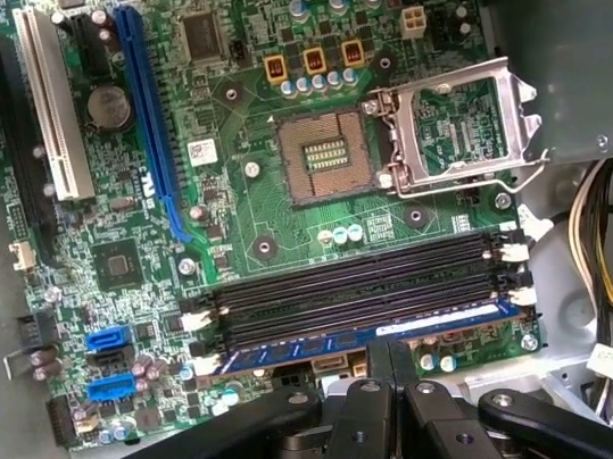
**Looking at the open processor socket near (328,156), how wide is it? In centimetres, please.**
3.9 cm wide.

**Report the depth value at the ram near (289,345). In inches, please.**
It's 8.1 in away.

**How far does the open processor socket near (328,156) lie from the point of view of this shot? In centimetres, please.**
Estimated at 21.5 cm.

